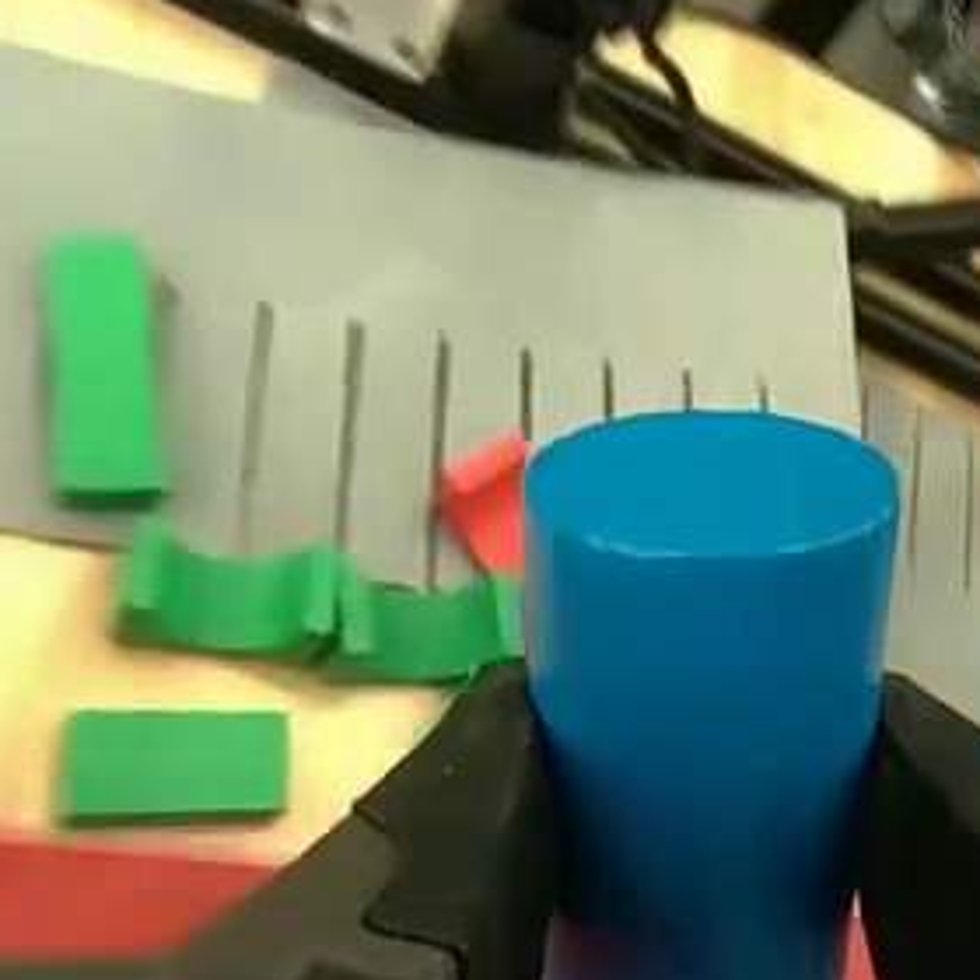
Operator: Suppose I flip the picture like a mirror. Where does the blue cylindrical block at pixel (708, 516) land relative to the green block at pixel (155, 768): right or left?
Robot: Left
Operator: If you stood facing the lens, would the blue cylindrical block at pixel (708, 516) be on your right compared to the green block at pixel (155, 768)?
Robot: No
